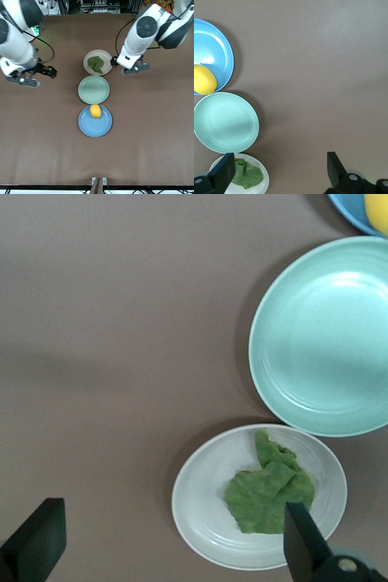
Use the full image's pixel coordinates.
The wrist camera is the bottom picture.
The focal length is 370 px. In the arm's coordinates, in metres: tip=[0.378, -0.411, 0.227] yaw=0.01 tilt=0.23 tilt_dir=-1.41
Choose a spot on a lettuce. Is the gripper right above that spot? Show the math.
Lettuce: at (263, 491)
Spot straight below the gripper: (180, 367)
Error right in the image ≈ 0.088 m
Error up in the image ≈ -0.139 m
Image right, in the arm's axes = (cos(yaw), sin(yaw)) = (cos(0.01), sin(0.01)) = (1.000, 0.010)
Image up, in the arm's axes = (-sin(yaw), cos(yaw)) = (-0.010, 1.000)
Move = error right × image right + error up × image up = 0.088 × (1.000, 0.010) + (-0.139) × (-0.010, 1.000) = (0.089, -0.138) m
New position = tip + move = (0.378, -0.411) + (0.089, -0.138) = (0.467, -0.549) m
Length of the move = √(0.089² + (-0.138)²) = 0.164 m
Lined up (within 0.02 m)? 0.164 ≥ 0.02, so no
